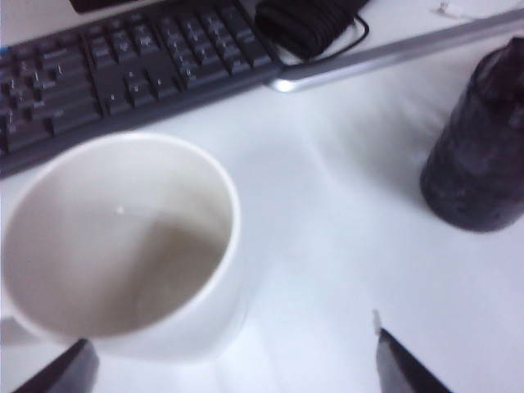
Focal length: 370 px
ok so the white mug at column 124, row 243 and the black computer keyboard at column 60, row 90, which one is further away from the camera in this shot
The black computer keyboard is the more distant one.
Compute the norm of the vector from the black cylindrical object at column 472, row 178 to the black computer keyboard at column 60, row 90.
It's about 31.0 cm.
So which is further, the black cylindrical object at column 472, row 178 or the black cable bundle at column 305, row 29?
The black cable bundle.
